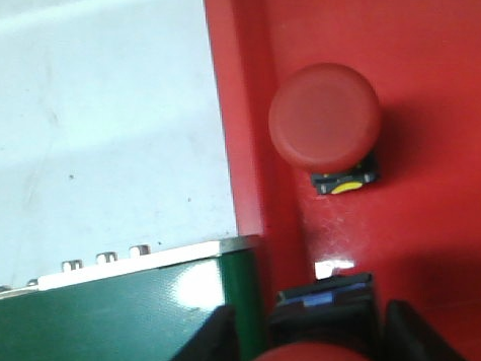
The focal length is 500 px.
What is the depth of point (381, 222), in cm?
23.9
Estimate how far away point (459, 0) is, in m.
0.247
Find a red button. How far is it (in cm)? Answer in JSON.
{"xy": [325, 111], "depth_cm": 17.3}
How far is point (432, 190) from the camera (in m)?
0.238
